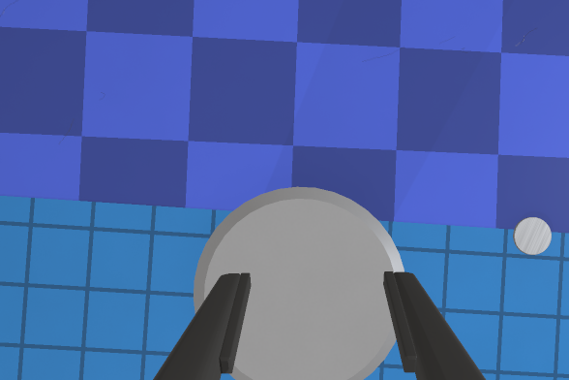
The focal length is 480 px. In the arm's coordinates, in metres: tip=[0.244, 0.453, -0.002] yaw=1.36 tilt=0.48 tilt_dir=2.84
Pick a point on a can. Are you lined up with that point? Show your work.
Can: pixel (305, 291)
Going straight down, the gripper lands at: (313, 272)
Gap right in the picture ≈ -0.002 m
Gap up in the picture ≈ -0.006 m
Picture right, in the arm's axes = (cos(yaw), sin(yaw)) = (cos(1.36), sin(1.36)) = (0.209, 0.978)
Picture up, in the arm's axes = (-sin(yaw), cos(yaw)) = (-0.978, 0.209)
Move = gap right * picture right + gap up * picture up = -0.002 * (0.209, 0.978) + (-0.006) * (-0.978, 0.209) = (0.005, -0.003) m
Target = tip + move = (0.244, 0.453) + (0.005, -0.003) = (0.249, 0.450) m
Distance to move = sqrt(0.005^2 + (-0.003)^2) = 0.006 m
Lined up (within 0.02 m)? 0.006 < 0.02, so yes
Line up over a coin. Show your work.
Coin: pixel (532, 236)
Going straight down, the gripper lands at: (313, 272)
Gap right in the picture ≈ 0.129 m
Gap up in the picture ≈ 0.011 m
Picture right, in the arm's axes = (cos(yaw), sin(yaw)) = (cos(1.36), sin(1.36)) = (0.209, 0.978)
Picture up, in the arm's axes = (-sin(yaw), cos(yaw)) = (-0.978, 0.209)
Move = gap right * picture right + gap up * picture up = 0.129 * (0.209, 0.978) + 0.011 * (-0.978, 0.209) = (0.016, 0.128) m
Target = tip + move = (0.244, 0.453) + (0.016, 0.128) = (0.260, 0.581) m
Distance to move = sqrt(0.016^2 + 0.128^2) = 0.129 m
Lined up to begin with (within 0.02 m)? 0.129 >= 0.02, so no
